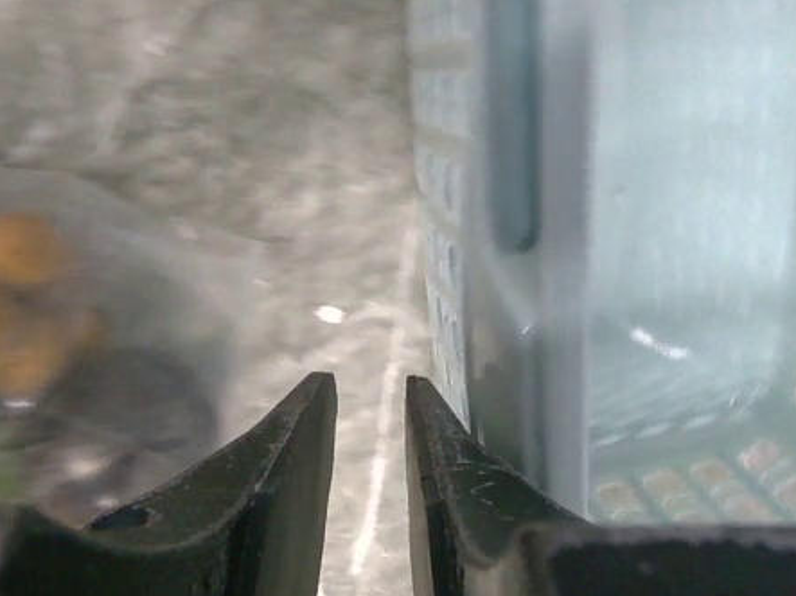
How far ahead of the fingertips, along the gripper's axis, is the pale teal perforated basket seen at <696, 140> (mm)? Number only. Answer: 148
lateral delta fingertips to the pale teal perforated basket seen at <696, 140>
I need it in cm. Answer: right 11.6
